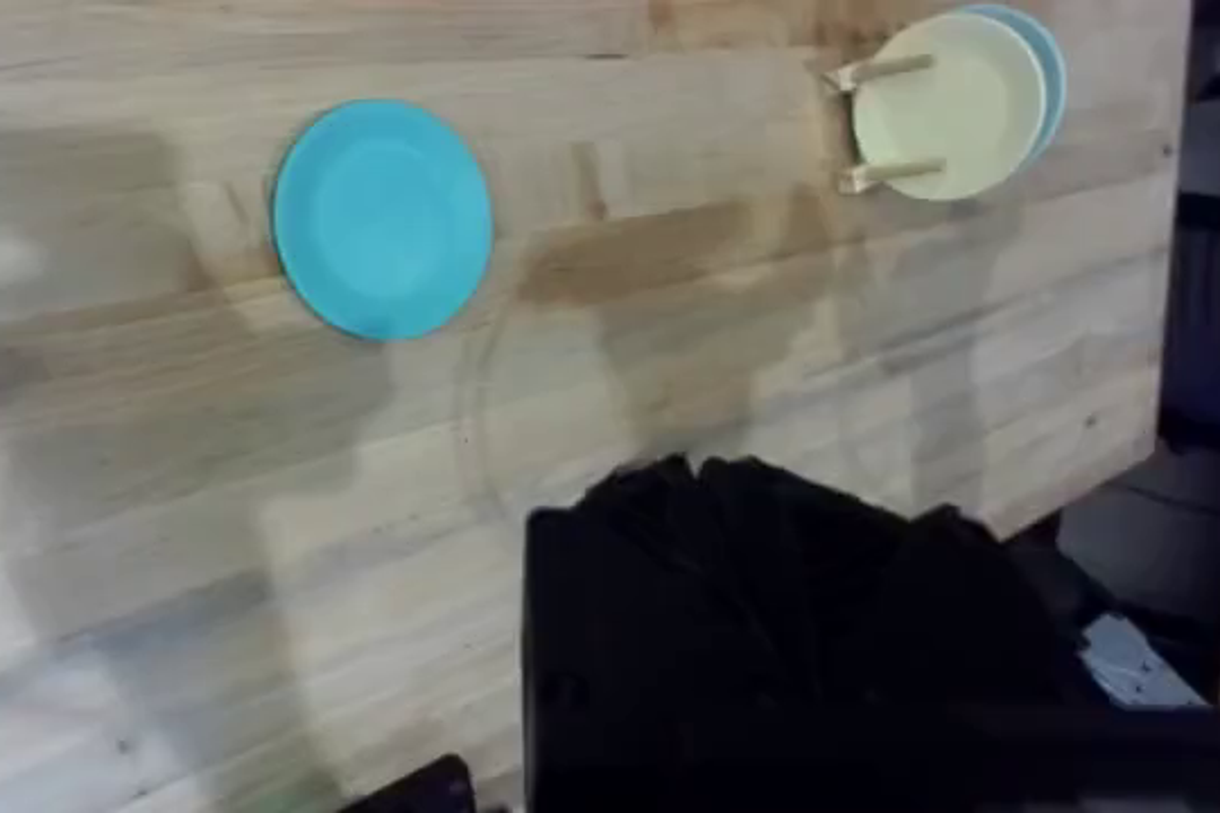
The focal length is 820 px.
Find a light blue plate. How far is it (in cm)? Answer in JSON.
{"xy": [380, 199], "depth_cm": 40.5}
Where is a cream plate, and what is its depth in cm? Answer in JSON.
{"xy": [956, 111], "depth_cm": 52.2}
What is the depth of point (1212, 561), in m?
2.037
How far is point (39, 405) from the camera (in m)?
0.345
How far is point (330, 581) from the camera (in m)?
0.427
